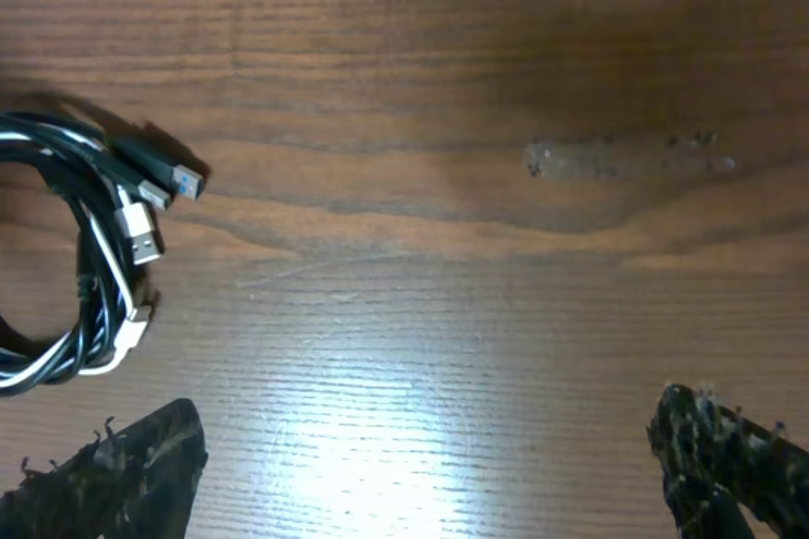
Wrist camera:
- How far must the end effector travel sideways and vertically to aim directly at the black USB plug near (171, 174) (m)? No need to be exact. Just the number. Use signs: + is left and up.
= +0.11, +0.02
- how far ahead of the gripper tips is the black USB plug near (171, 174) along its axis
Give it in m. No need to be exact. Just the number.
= 0.14
